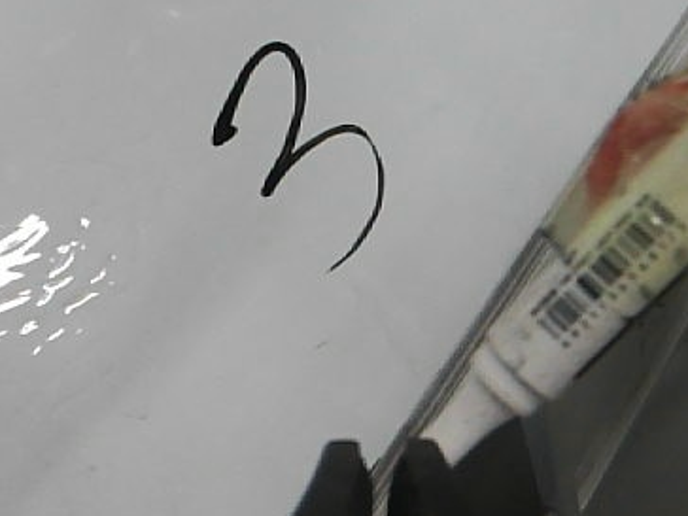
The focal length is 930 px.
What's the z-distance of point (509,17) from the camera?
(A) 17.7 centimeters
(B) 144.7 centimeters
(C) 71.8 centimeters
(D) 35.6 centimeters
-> (D)
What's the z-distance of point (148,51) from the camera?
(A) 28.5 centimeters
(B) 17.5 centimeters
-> (A)
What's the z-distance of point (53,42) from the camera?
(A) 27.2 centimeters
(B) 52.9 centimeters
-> (A)
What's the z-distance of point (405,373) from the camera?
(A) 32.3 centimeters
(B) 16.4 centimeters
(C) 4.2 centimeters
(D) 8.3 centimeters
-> (A)
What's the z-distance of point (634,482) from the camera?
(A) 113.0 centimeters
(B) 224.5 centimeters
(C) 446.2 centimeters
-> (A)
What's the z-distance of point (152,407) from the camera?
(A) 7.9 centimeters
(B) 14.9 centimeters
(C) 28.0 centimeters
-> (C)
